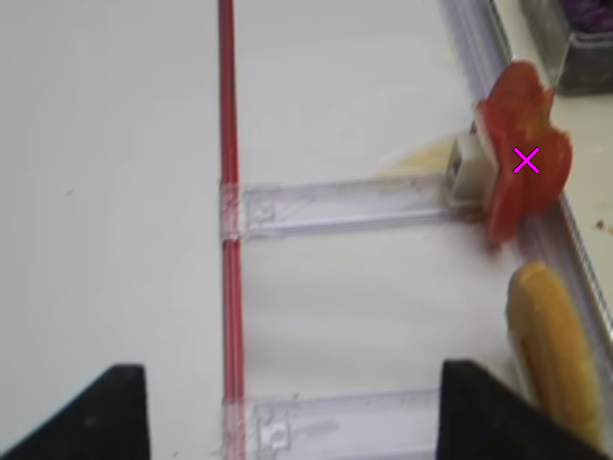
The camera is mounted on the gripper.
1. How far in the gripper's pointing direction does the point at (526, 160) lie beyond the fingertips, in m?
0.252 m ahead.
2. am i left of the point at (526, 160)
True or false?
true
